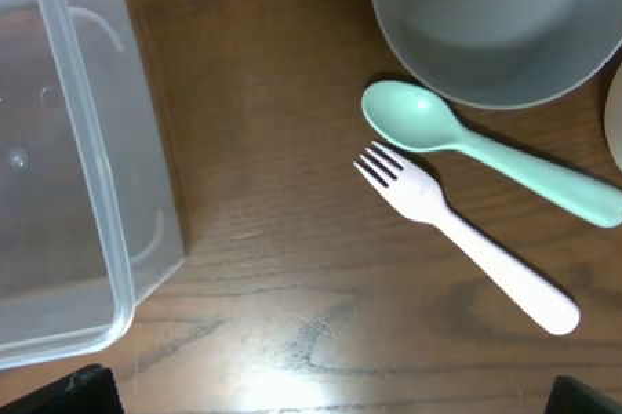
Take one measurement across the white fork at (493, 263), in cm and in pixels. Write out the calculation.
Actual span ≈ 15.8 cm
Edges: (365, 151), (570, 330)
Span in pixels = √((570 − 365)² + (330 − 151)²) = 272 px
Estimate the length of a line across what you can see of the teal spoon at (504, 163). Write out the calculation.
Actual span ≈ 15.9 cm
Edges: (364, 93), (621, 222)
Span in pixels = √((621 − 364)² + (222 − 93)²) = 288 px
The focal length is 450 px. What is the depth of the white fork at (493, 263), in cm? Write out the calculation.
Depth = focal length × actual span / span in pixels = 450 × 15.8 / 272 = 26.1 cm
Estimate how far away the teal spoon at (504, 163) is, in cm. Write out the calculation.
Depth = focal length × actual span / span in pixels = 450 × 15.9 / 288 = 24.8 cm
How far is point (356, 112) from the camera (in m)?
0.248
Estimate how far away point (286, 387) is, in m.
0.278
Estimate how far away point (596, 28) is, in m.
0.209
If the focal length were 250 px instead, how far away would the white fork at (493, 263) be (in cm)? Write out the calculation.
Depth = focal length × actual span / span in pixels = 250 × 15.8 / 272 = 14.5 cm
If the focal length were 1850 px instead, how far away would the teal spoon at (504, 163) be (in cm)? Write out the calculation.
Depth = focal length × actual span / span in pixels = 1850 × 15.9 / 288 = 102.1 cm
